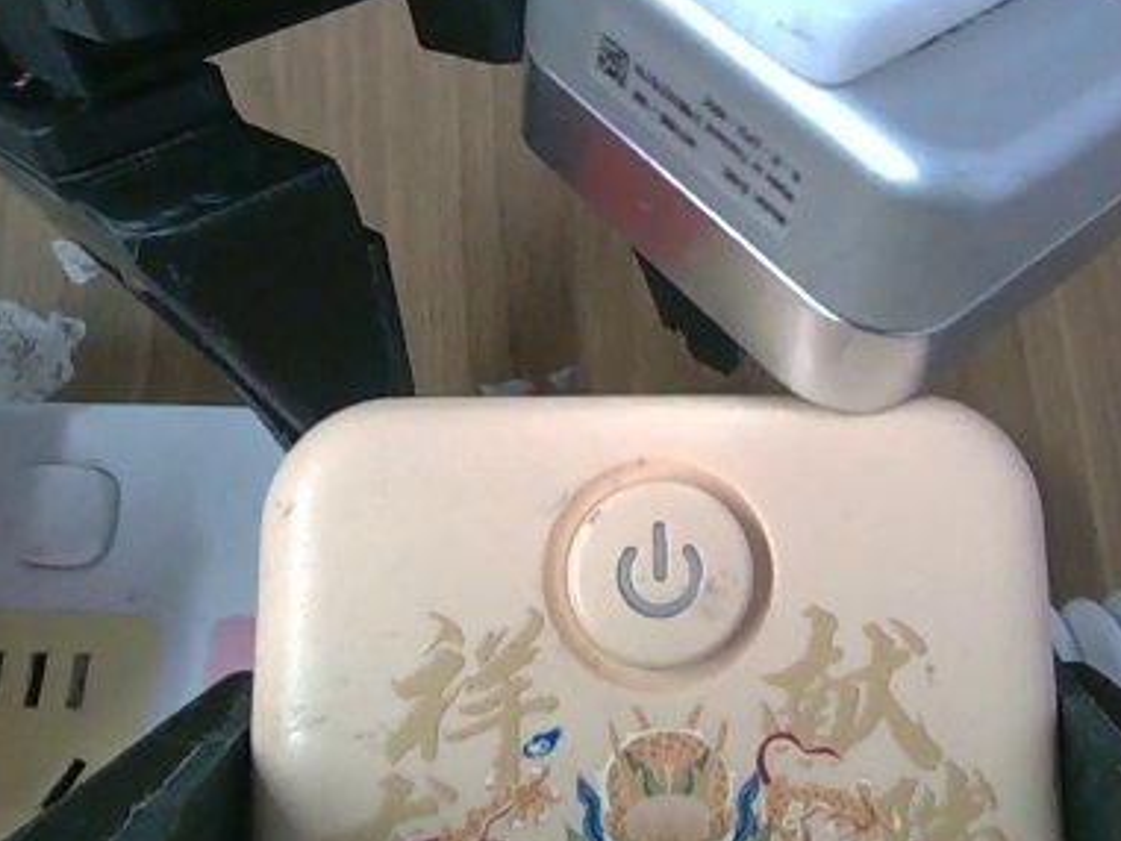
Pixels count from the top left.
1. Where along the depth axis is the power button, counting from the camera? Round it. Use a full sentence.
The power button appears at a camera distance of 3 in.
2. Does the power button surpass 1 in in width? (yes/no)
No.
